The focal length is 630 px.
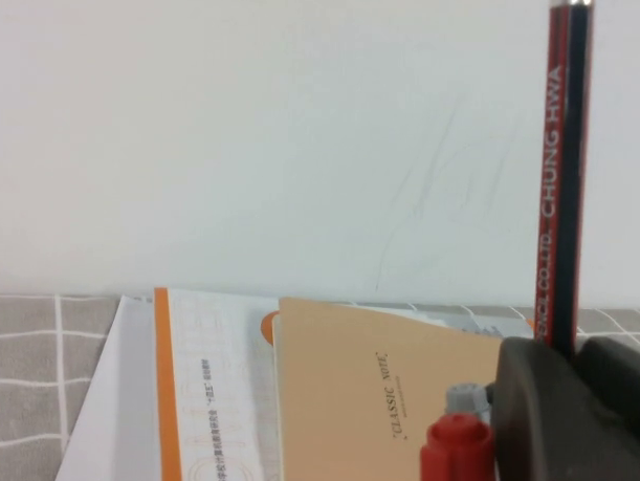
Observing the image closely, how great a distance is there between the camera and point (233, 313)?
0.392 meters

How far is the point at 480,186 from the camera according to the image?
0.453 meters

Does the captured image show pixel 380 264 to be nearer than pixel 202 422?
No

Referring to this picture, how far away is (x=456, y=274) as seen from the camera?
0.488 m

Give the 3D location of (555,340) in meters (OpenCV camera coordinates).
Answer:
(0.039, 0.017, 0.106)

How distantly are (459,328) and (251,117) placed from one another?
0.717 ft

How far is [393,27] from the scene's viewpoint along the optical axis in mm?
374

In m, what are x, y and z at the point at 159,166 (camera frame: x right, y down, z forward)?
(-0.094, -0.044, 0.372)

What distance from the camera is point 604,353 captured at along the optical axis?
0.347 ft

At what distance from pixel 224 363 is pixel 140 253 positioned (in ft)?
0.324

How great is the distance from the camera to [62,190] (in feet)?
1.188

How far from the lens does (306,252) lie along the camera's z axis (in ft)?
1.427

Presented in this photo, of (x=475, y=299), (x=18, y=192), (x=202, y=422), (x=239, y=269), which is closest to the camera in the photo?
(x=202, y=422)

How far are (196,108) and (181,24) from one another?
46 millimetres

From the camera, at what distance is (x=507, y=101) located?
1.392 ft

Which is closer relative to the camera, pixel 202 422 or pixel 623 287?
pixel 202 422

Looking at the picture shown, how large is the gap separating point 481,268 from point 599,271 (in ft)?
0.388
